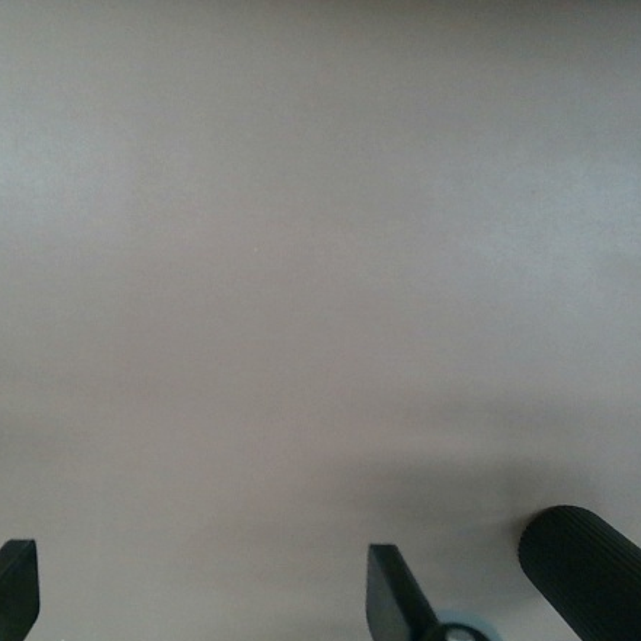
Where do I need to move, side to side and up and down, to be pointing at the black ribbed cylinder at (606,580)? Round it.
It needs 31 centimeters to the right and 16 centimeters down.
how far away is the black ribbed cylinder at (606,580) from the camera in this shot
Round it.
46 centimeters from the camera.
